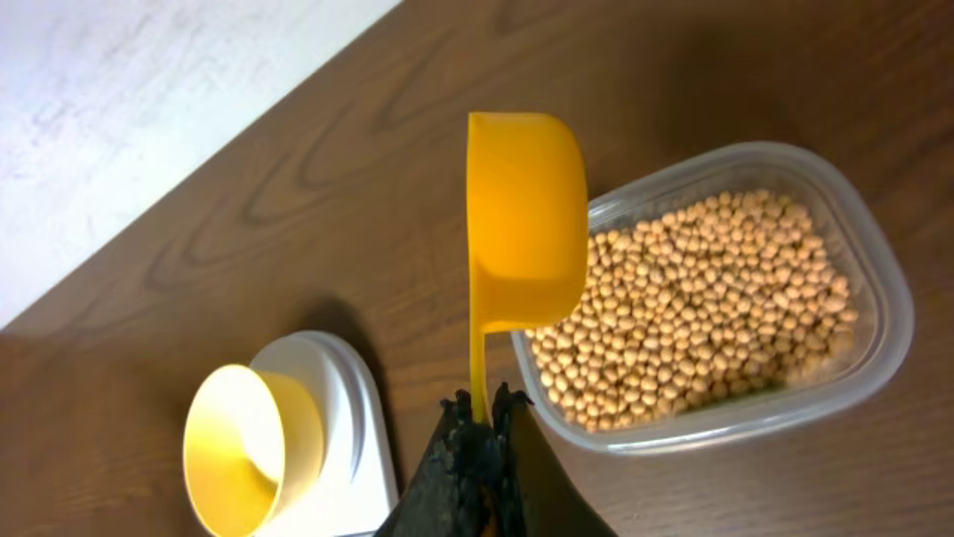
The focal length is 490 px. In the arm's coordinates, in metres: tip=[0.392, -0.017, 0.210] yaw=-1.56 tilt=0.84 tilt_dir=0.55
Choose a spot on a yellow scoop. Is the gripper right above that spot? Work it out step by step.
Yellow scoop: at (525, 161)
Spot straight below the gripper: (639, 417)
Offset right in the picture ~ 0.014 m (measured in the arm's xy plane; from this camera angle, the point appears left of the landing spot)
Offset up in the picture ~ 0.057 m
Picture right, in the arm's axes = (cos(yaw), sin(yaw)) = (cos(-1.56), sin(-1.56)) = (0.011, -1.000)
Picture up, in the arm's axes = (-sin(yaw), cos(yaw)) = (1.000, 0.011)
Move = offset right * picture right + offset up * picture up = 0.014 * (0.011, -1.000) + 0.057 * (1.000, 0.011) = (0.057, -0.013) m
Goal = tip + move = (0.392, -0.017) + (0.057, -0.013) = (0.449, -0.030) m
Distance to move = sqrt(0.057**2 + (-0.013)**2) = 0.058 m
Lined up (within 0.02 m)? 0.058 >= 0.02, so no
